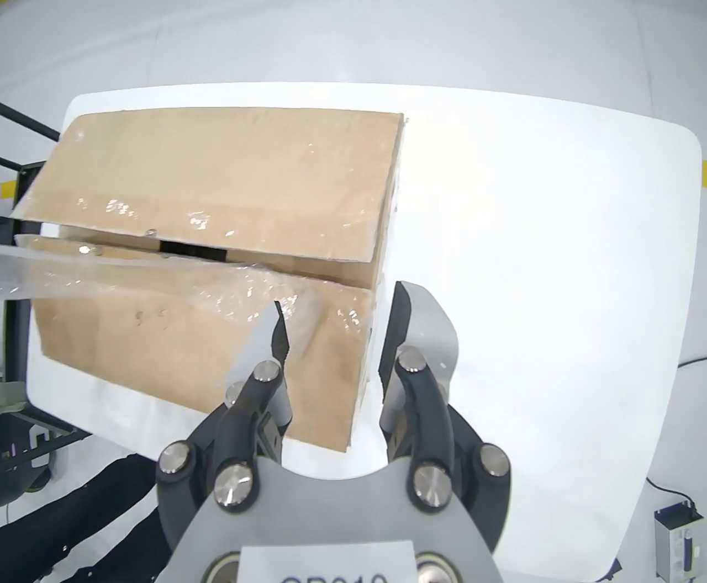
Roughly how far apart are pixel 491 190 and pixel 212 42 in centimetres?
148.3

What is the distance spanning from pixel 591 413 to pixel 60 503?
1087mm

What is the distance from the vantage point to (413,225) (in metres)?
0.333

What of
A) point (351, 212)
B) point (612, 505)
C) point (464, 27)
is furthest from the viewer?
point (464, 27)

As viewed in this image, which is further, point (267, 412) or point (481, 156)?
point (481, 156)

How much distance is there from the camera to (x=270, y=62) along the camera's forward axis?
1.039 m

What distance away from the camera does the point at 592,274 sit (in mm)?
295

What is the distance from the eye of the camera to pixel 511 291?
312 millimetres

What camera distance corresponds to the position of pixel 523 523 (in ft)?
1.010

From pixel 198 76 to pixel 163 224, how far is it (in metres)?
1.389

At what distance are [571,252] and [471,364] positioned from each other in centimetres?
18.0

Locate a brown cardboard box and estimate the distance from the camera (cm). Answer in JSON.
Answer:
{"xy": [220, 164], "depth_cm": 18.2}

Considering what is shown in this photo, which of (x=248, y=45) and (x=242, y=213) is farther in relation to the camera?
(x=248, y=45)

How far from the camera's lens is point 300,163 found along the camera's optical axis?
181 millimetres

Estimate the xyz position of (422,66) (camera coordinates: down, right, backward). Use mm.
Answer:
(-861, 299, -927)

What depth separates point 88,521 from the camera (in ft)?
1.962

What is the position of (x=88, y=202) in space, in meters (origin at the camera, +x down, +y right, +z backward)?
(-0.071, -0.191, -0.189)

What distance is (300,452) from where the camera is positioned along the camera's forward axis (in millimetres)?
364
